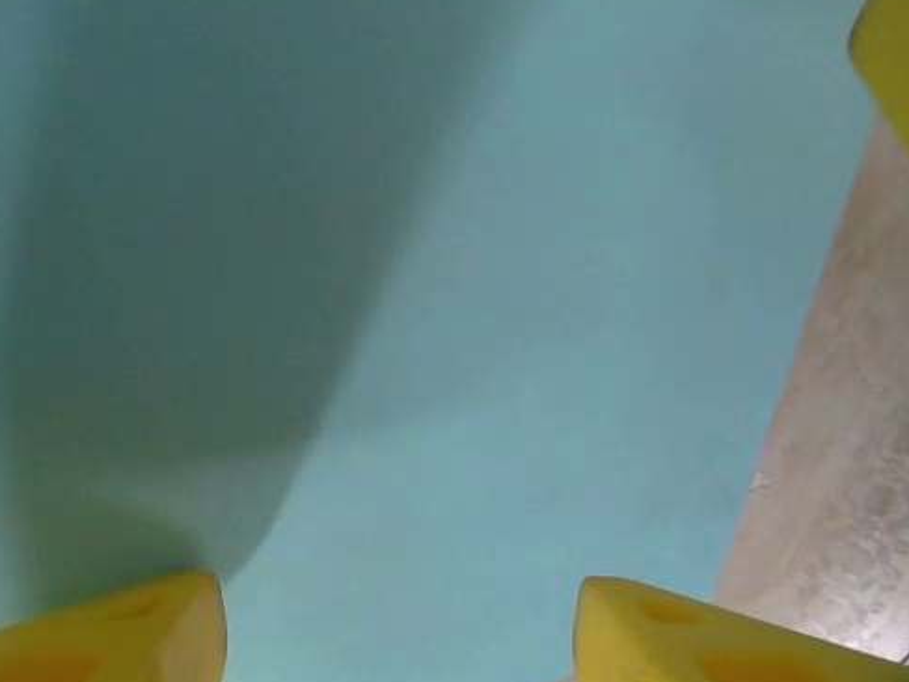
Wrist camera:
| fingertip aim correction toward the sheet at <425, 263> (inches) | right 0.1, up 1.5 |
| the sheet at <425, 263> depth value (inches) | 4.0 |
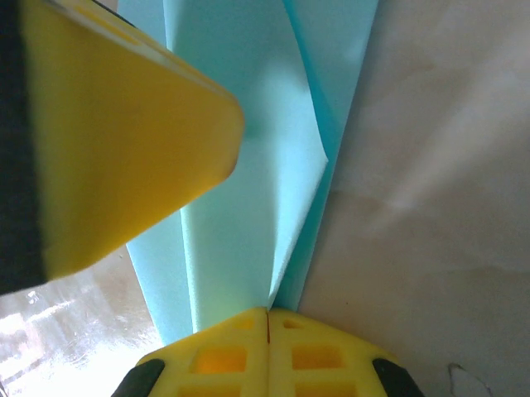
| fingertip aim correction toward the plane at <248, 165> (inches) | left 0.2, up 1.7 |
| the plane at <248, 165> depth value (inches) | 3.4 |
